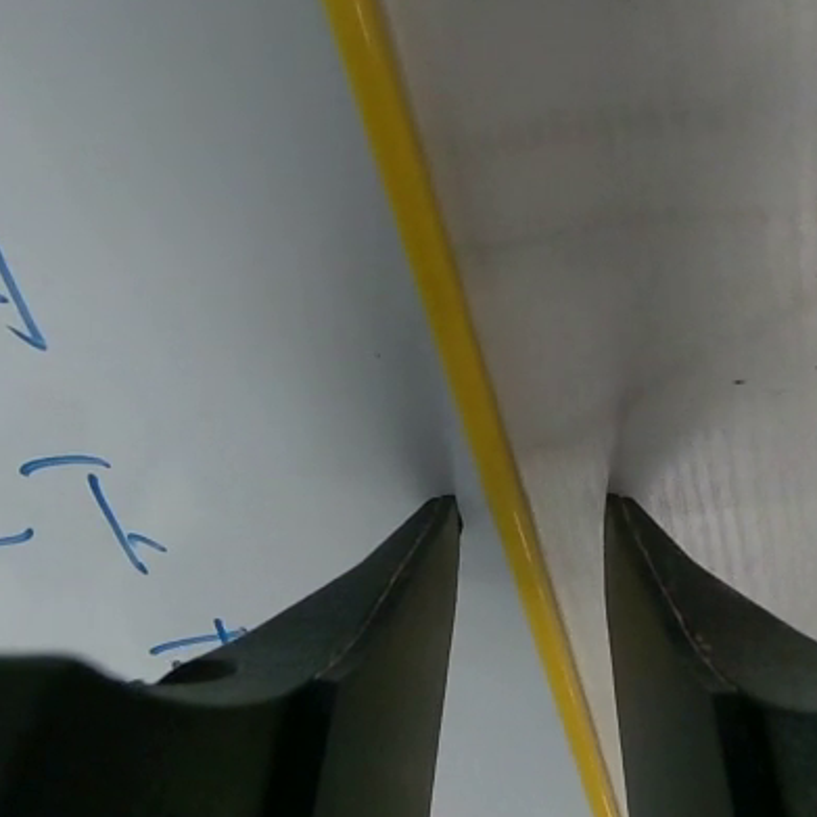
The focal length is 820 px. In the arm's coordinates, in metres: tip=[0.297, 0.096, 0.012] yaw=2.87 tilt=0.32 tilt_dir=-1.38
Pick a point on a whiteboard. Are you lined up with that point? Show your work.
Whiteboard: pixel (136, 143)
Going straight down, the gripper lands at: (531, 494)
Gap right in the picture ≈ -0.061 m
Gap up in the picture ≈ 0.064 m
Picture right, in the arm's axes = (cos(yaw), sin(yaw)) = (cos(2.87), sin(2.87)) = (-0.963, 0.268)
Picture up, in the arm's axes = (-sin(yaw), cos(yaw)) = (-0.268, -0.963)
Move = gap right · picture right + gap up · picture up = -0.061 · (-0.963, 0.268) + 0.064 · (-0.268, -0.963) = (0.042, -0.078) m
New position = tip + move = (0.297, 0.096) + (0.042, -0.078) = (0.339, 0.018) m
Distance to move = √(0.042² + (-0.078)²) = 0.089 m
Lined up (within 0.02 m)? 0.089 ≥ 0.02, so no
